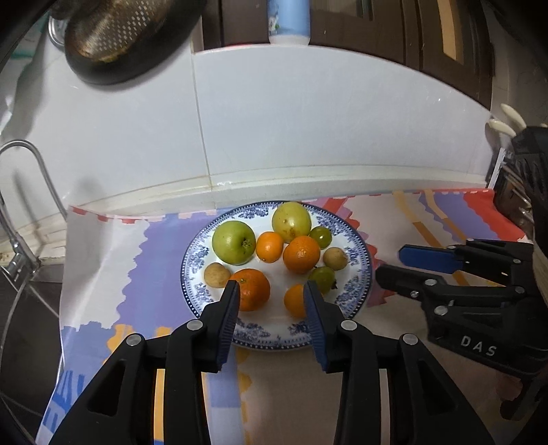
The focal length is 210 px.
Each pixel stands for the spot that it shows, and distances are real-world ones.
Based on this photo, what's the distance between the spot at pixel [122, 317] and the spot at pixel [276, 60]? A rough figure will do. 0.36 m.
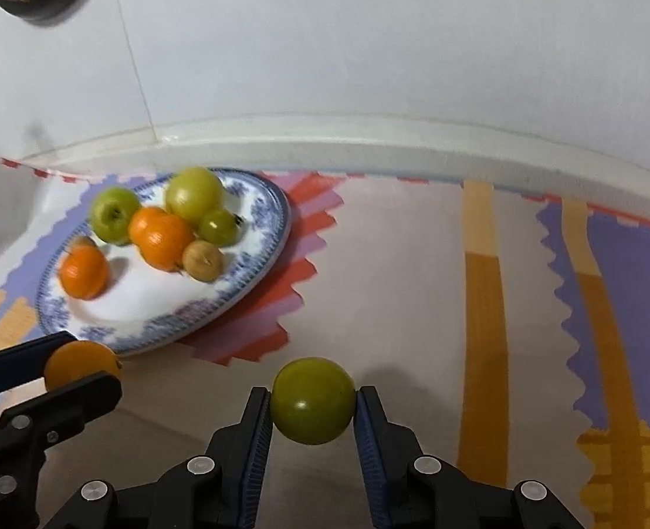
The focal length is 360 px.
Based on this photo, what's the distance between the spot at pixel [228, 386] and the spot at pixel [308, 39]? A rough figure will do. 0.26 m.
